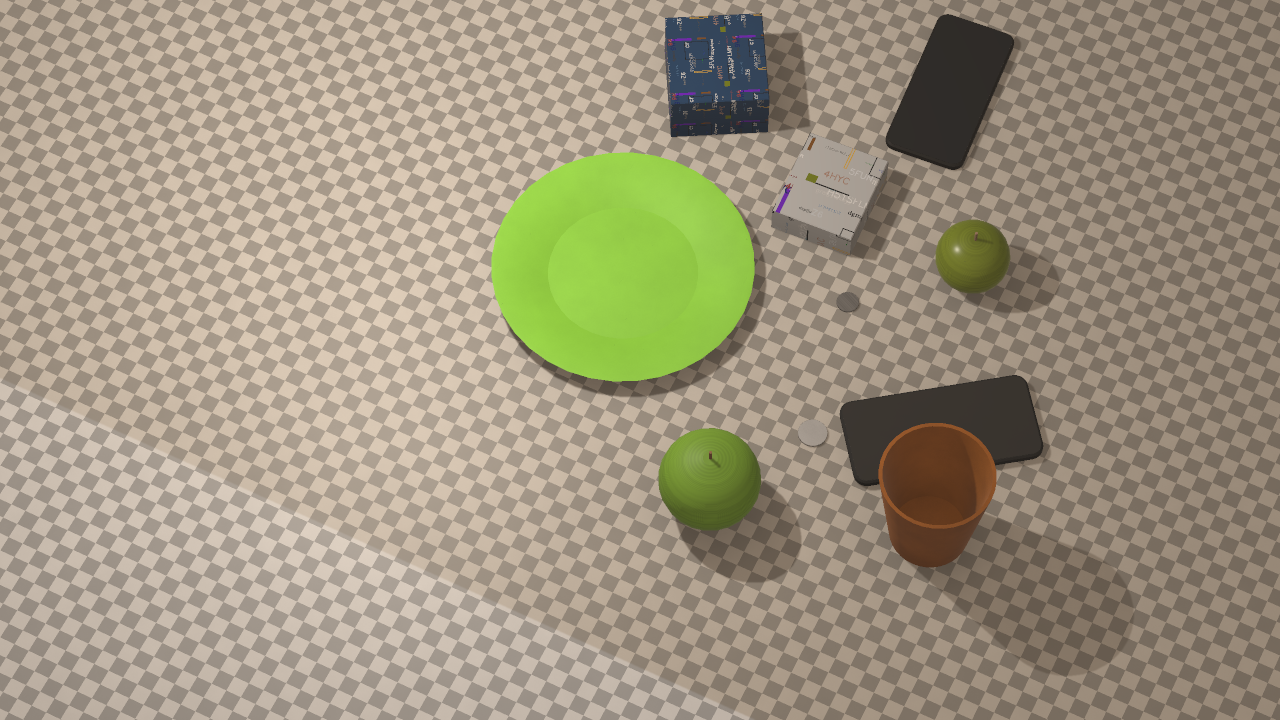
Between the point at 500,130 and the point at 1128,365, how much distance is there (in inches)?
22.36

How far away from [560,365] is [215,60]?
0.430 meters

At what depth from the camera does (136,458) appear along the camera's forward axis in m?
2.902

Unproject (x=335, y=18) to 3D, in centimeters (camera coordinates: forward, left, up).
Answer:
(310.3, 26.4, 29.6)

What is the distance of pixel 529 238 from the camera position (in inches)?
117.54

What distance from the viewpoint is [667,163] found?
3.013 metres

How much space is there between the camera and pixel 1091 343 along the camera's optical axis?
2.950 metres

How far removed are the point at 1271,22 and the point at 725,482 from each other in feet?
2.232

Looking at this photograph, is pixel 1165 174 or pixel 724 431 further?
pixel 1165 174

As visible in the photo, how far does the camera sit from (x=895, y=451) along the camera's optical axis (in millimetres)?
2804

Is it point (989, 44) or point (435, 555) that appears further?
point (989, 44)

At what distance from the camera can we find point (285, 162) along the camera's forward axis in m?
3.034

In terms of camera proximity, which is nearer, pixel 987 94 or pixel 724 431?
pixel 724 431

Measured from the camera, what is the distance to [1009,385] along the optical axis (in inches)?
115.04

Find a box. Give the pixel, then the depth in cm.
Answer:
(716, 75), 301.0 cm

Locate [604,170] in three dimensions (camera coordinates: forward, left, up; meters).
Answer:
(3.013, 0.030, 0.160)

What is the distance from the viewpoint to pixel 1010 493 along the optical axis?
2.885 meters

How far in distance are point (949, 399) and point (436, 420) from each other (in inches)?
16.48
